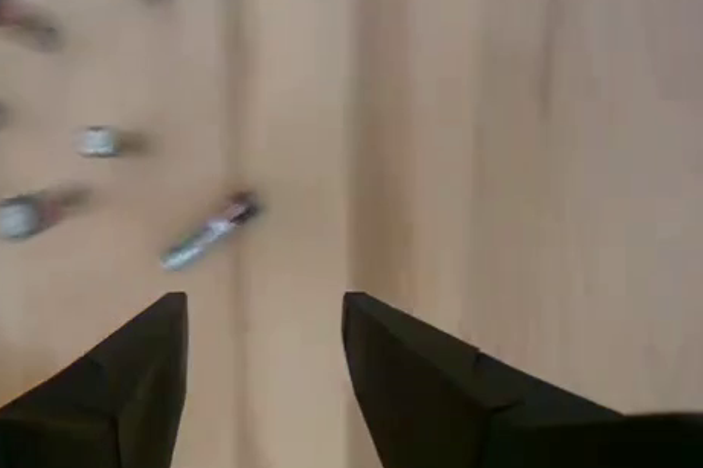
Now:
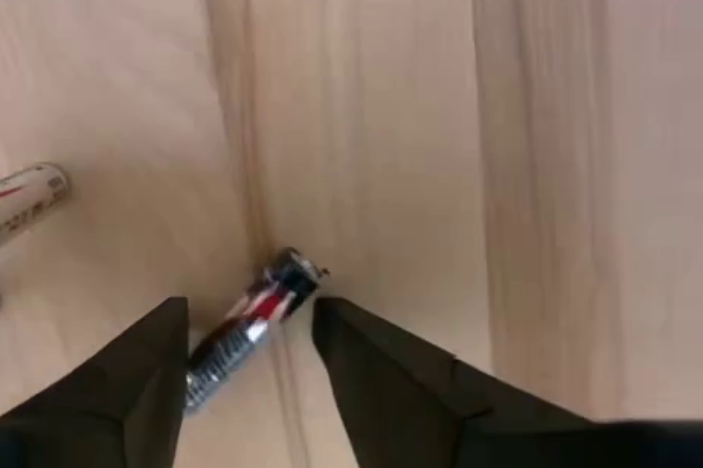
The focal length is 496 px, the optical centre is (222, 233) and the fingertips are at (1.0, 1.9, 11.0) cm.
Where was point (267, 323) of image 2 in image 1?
[231, 225]
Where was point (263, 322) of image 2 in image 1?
[232, 223]
